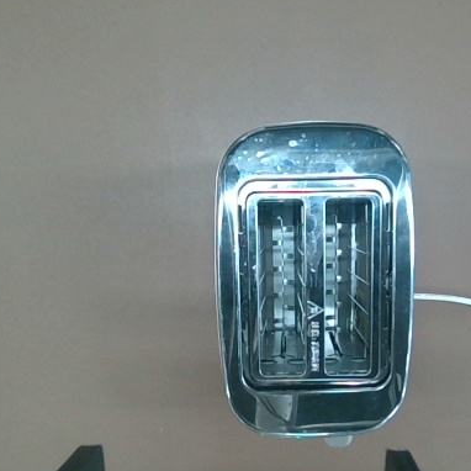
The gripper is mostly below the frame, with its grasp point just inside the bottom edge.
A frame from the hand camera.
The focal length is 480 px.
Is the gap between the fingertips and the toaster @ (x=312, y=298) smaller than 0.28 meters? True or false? true
